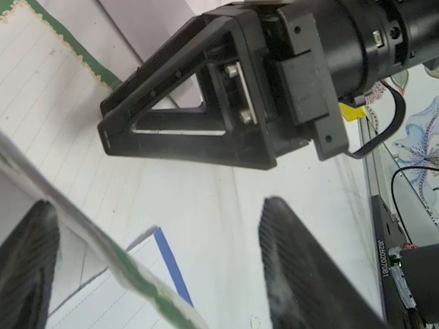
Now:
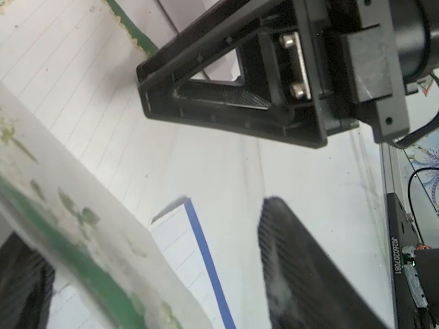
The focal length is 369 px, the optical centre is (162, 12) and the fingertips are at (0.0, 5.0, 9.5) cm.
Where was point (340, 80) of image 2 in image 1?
[281, 104]
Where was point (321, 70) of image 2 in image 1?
[265, 95]
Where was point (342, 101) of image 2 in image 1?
[287, 123]
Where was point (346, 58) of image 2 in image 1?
[284, 84]
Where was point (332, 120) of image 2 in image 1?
[281, 141]
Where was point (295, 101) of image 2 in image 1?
[244, 127]
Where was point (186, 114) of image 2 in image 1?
[144, 148]
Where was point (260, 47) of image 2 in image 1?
[211, 77]
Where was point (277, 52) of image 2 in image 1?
[224, 81]
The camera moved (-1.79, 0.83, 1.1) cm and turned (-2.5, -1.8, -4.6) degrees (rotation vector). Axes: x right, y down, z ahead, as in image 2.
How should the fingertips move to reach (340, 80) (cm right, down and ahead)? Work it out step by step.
In image 1: (281, 104)
Lens distortion: small
Corrected for the turn = (281, 104) rotated by (2.5, 1.8, 4.6) degrees = (285, 98)
Shift in x = 285 - 340 = -55 px
Pixels from centre = 285 - 162 = 123 px
Depth = (focal length * move right - pixels from centre * move ahead) / shift = (369 * (-1.79) - 123 * 1.1) / (-55) = (-660.51 - 135.3) / (-55) = -795.81 / (-55) = 14.5 cm
Right of the camera ~ 7.0 cm
Down from the camera ~ 2.5 cm
Offset = (right, down, depth) - fingertips = (7.0, 2.5, 14.5) - (0.0, 5.0, 9.5) = (7.0, -2.5, 5.0) cm
Between the fingers? no
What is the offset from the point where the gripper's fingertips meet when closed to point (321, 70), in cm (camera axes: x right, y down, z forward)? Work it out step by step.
In image 1: (265, 95)
Lens distortion: small
Corrected for the turn = (265, 95) rotated by (2.5, 1.8, 4.6) degrees = (270, 87)
Shift in x = 270 - 321 = -51 px
Pixels from centre = 270 - 162 = 108 px
Depth = (focal length * move right - pixels from centre * move ahead) / shift = (369 * (-1.79) - 108 * 1.1) / (-51) = (-660.51 - 118.8) / (-51) = -779.31 / (-51) = 15.3 cm
Right of the camera = (x - centre x) * depth / focal length = (321 - 162) * 15.3 / 369 = 6.6 cm
Down from the camera = (y - centre y) * depth / focal length = (70 - 12) * 15.3 / 369 = 2.4 cm
Offset = (right, down, depth) - fingertips = (6.6, 2.4, 15.3) - (0.0, 5.0, 9.5) = (6.6, -2.6, 5.8) cm
Between the fingers? no
